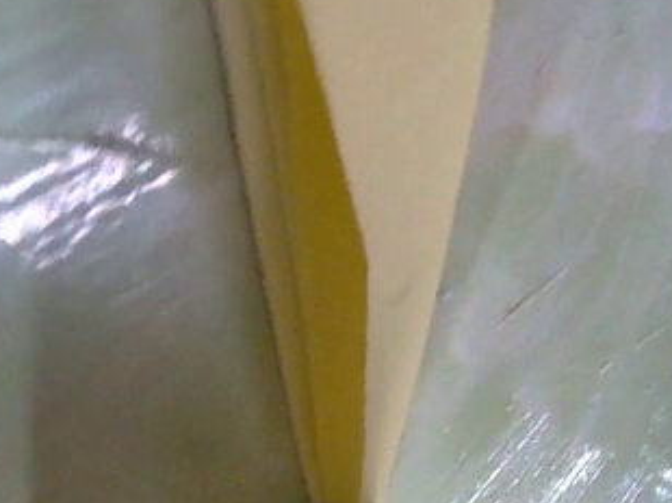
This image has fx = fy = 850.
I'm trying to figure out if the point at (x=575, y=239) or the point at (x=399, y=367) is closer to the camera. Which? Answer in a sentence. In this photo, of the point at (x=575, y=239) and the point at (x=399, y=367), the one closer to the camera is the point at (x=399, y=367).
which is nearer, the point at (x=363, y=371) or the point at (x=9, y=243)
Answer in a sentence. Of the point at (x=363, y=371) and the point at (x=9, y=243), nearest the camera position is the point at (x=9, y=243).
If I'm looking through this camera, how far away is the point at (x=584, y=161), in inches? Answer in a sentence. The camera depth at the point at (x=584, y=161) is 4.2 inches.
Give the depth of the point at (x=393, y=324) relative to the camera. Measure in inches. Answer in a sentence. The range from the camera to the point at (x=393, y=324) is 3.2 inches.
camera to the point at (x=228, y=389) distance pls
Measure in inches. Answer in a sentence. Looking through the camera, the point at (x=228, y=389) is about 2.9 inches away.
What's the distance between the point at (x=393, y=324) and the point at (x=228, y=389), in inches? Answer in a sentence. The 3D distance between the point at (x=393, y=324) and the point at (x=228, y=389) comes to 0.7 inches.
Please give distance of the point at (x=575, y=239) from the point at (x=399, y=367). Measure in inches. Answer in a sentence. The vector from the point at (x=575, y=239) to the point at (x=399, y=367) has a length of 1.6 inches.
